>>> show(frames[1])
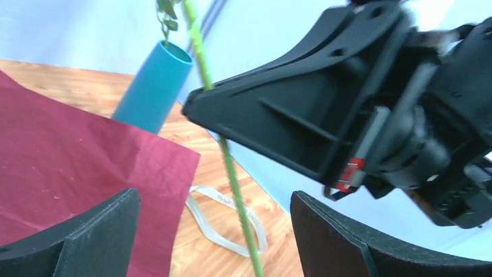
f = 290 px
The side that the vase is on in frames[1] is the left.
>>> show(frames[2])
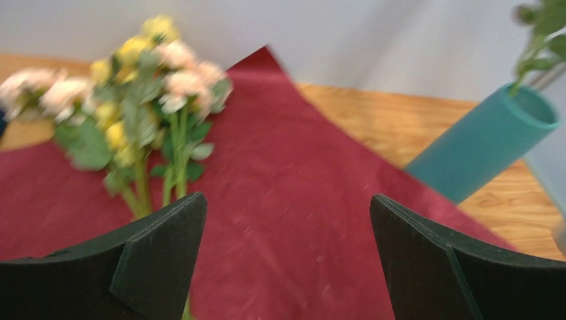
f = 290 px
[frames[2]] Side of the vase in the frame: right.
